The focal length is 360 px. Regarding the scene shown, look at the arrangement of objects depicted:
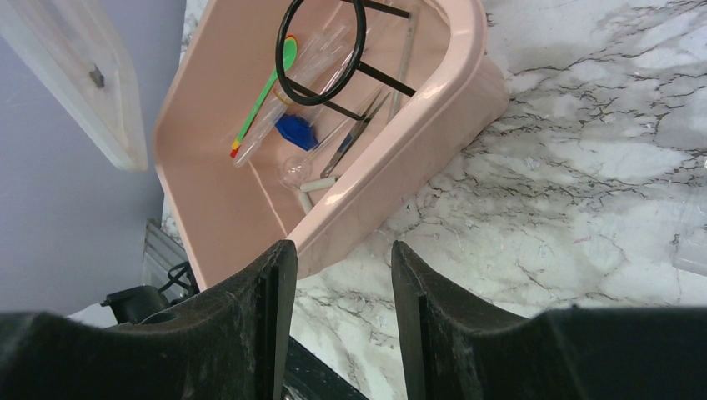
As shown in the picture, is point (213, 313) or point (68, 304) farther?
point (68, 304)

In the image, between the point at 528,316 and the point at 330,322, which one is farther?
the point at 330,322

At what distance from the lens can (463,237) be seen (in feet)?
1.018

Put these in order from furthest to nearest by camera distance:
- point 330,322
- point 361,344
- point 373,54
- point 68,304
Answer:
point 68,304 → point 330,322 → point 361,344 → point 373,54

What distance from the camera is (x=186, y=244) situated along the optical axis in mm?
322

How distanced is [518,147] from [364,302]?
214mm

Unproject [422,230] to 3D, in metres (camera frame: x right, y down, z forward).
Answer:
(0.062, 0.026, 0.335)

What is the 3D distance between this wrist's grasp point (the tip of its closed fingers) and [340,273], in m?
0.259

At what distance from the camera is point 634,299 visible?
0.773ft

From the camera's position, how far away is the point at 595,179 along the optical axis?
248 mm

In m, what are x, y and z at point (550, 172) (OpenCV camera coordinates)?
(0.144, -0.022, 0.266)

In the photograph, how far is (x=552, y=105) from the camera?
0.866 feet

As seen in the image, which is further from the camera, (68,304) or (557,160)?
(68,304)

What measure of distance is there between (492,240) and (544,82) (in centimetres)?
12.7

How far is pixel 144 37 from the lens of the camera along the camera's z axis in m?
0.621

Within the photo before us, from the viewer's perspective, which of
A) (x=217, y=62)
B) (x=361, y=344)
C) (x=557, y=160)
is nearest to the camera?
(x=557, y=160)

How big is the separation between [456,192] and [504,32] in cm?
13.2

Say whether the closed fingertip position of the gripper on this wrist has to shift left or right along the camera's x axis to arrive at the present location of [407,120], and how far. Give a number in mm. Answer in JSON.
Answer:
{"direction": "right", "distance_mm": 30}

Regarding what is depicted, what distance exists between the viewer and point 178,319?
7.0 centimetres

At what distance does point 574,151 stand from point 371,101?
189mm

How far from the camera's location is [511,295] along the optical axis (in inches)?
11.26

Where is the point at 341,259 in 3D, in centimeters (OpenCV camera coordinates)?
(-1.5, 6.2, 39.1)

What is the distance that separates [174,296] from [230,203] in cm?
36.0

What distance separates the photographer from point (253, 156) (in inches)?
16.29

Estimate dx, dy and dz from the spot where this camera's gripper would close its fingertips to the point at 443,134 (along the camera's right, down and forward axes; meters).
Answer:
(0.057, -0.059, 0.066)

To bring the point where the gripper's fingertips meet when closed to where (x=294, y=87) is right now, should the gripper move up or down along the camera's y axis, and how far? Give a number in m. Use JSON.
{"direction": "up", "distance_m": 0.102}

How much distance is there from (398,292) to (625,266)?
20.2 centimetres
